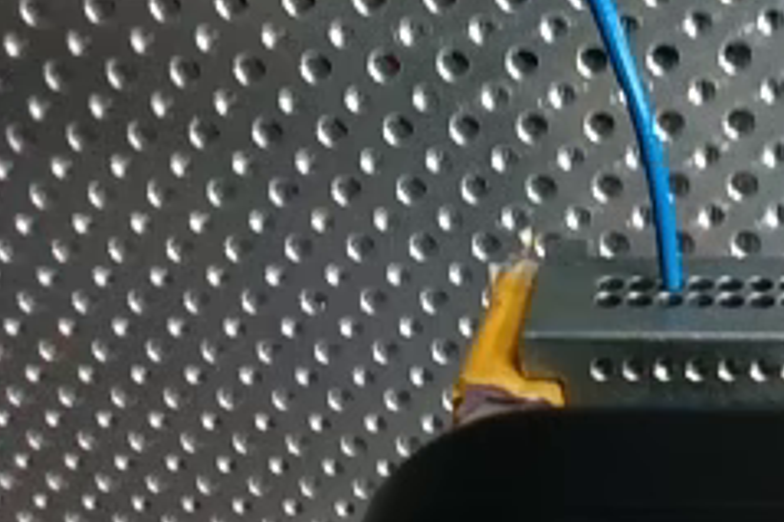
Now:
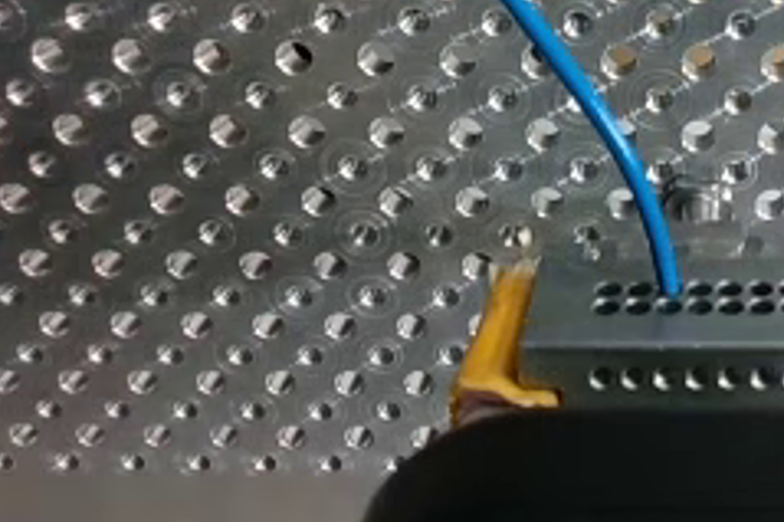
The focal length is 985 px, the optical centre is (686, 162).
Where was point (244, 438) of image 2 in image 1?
out of view
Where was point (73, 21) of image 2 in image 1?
out of view
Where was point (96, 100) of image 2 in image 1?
out of view
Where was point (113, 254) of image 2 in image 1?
out of view
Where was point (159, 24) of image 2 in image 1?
out of view
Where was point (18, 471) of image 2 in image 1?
out of view
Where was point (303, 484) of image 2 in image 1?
out of view
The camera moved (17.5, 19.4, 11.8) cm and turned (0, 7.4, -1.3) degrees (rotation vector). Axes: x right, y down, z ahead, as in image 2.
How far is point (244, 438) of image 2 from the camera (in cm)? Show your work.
Match in image 1: out of view, so can't triangulate
Depth by eye ≈ 30.0 cm
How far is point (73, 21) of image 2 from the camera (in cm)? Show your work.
Match in image 1: out of view, so can't triangulate
Depth by eye ≈ 24.4 cm
